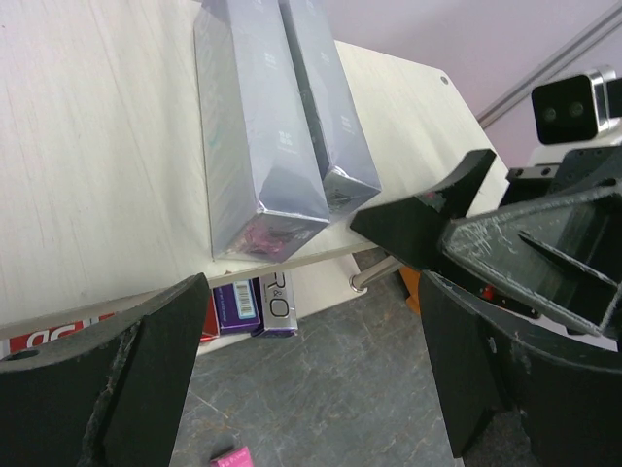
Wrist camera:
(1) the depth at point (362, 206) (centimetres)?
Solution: Roughly 25.3 centimetres.
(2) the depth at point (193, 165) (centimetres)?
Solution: Roughly 19.4 centimetres.
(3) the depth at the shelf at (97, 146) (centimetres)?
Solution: Roughly 16.9 centimetres.
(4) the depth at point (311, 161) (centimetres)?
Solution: Roughly 17.3 centimetres.
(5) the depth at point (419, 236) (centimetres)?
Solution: Roughly 25.1 centimetres.
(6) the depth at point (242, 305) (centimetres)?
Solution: Roughly 44.6 centimetres.
